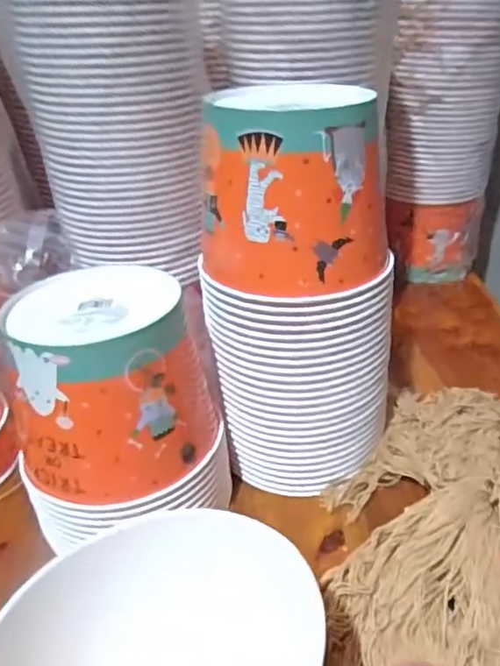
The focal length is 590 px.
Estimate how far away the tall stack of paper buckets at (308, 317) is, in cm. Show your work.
Endpoints: (295, 84), (295, 496)
Physical size ~ 36.1 cm
Size in pixels = 496 - 84 = 412 px
Distance = focal length * physical size / size in pixels = 590 * 36.1 / 412 = 51.7 cm
